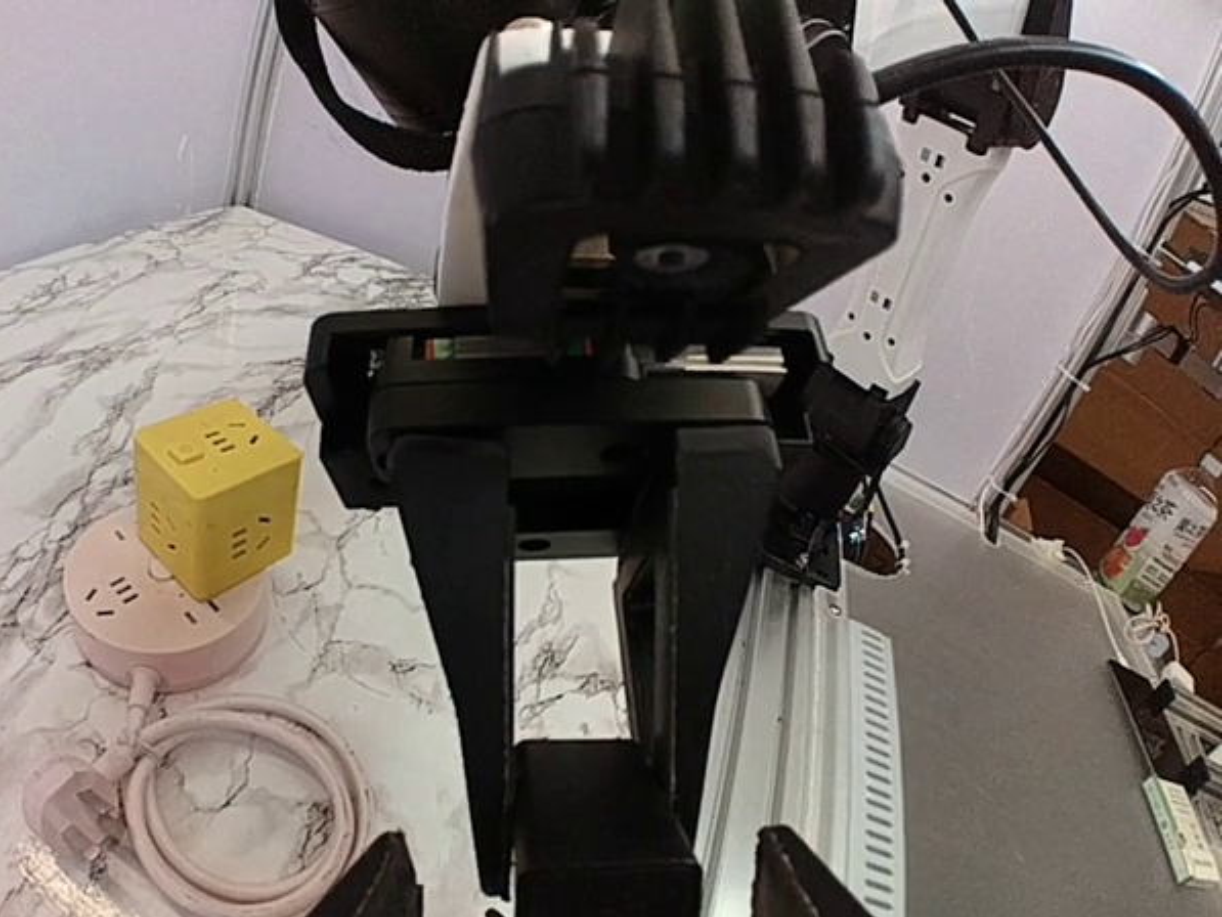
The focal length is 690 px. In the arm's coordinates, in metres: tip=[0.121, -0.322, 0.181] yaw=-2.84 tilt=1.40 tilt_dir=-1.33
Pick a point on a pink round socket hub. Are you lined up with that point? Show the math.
Pink round socket hub: at (138, 619)
Spot straight below the gripper: (586, 865)
Gap right in the image ≈ -0.153 m
Gap up in the image ≈ 0.135 m
Image right, in the arm's axes = (cos(yaw), sin(yaw)) = (cos(-2.84), sin(-2.84)) = (-0.955, -0.297)
Image up, in the arm's axes = (-sin(yaw), cos(yaw)) = (0.297, -0.955)
Move = gap right * image right + gap up * image up = -0.153 * (-0.955, -0.297) + 0.135 * (0.297, -0.955) = (0.186, -0.083) m
Goal = tip + move = (0.121, -0.322) + (0.186, -0.083) = (0.307, -0.405) m
Distance to move = sqrt(0.186^2 + (-0.083)^2) = 0.204 m
Lined up (within 0.02 m)? 0.204 >= 0.02, so no
